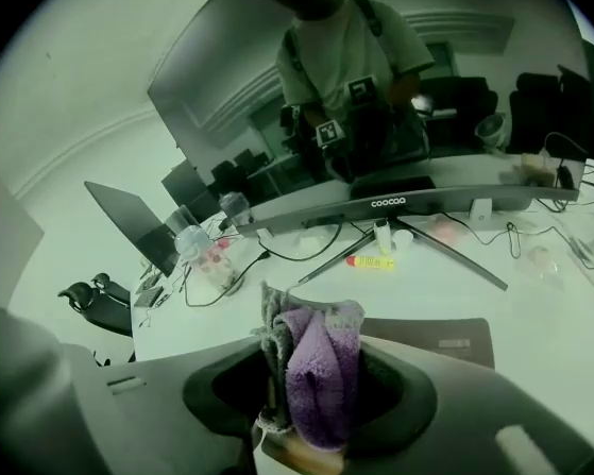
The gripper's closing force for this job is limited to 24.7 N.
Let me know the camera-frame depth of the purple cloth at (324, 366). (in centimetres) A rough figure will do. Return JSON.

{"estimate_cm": 6}

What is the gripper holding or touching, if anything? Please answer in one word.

Cloth

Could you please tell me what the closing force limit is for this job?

The closing force limit is 24.7 N.

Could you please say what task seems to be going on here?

The gripper seems to be handling a cloth at a desk, possibly to wipe the desk or the monitor.

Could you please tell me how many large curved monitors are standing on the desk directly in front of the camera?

There is one large curved monitor directly in front of the camera.

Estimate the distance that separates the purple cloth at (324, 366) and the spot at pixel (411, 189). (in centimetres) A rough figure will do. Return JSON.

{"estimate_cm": 21}

